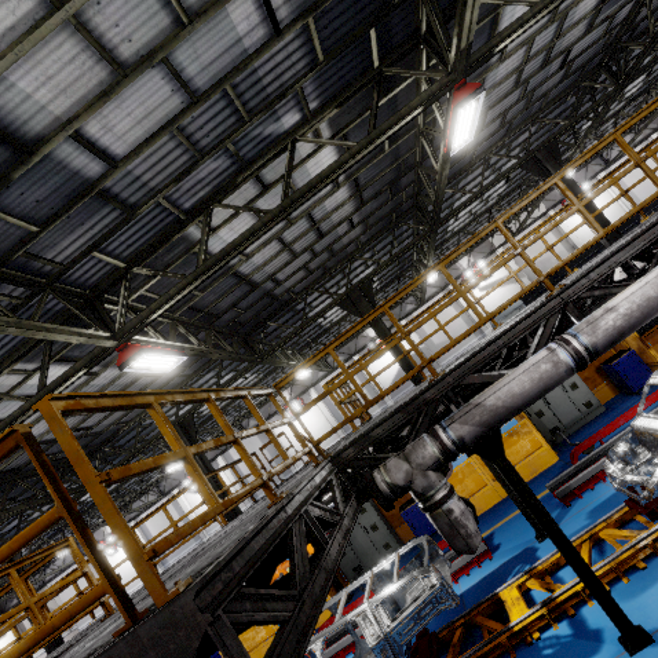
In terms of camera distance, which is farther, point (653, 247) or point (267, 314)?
point (267, 314)

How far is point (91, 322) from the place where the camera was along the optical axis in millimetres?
7909

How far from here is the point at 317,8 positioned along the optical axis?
6.15 m

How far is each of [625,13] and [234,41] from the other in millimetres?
12851

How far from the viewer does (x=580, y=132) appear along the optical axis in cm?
2099

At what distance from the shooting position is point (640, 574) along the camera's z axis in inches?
246

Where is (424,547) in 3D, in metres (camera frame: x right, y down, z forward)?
(1.79, 4.06, 7.89)

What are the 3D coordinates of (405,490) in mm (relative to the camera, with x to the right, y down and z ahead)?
(991, 2086, 5515)

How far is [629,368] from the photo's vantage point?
1292 cm

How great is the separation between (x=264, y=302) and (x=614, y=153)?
90.4ft

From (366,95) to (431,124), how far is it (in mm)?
3238

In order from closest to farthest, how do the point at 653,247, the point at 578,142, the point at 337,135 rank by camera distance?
the point at 653,247, the point at 337,135, the point at 578,142

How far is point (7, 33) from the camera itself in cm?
442

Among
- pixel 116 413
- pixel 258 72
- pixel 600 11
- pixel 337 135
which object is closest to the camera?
pixel 258 72

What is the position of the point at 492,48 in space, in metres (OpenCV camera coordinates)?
(2.77, -4.71, 7.55)

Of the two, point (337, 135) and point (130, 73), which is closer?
point (130, 73)

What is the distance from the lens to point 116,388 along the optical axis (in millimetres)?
13013

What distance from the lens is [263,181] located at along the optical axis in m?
8.82

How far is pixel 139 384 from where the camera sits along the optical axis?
13851 millimetres

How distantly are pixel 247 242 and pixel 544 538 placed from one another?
8.56 meters

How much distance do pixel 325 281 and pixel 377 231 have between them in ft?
8.73

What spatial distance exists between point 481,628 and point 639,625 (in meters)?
2.93

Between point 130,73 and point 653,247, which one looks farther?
point 653,247
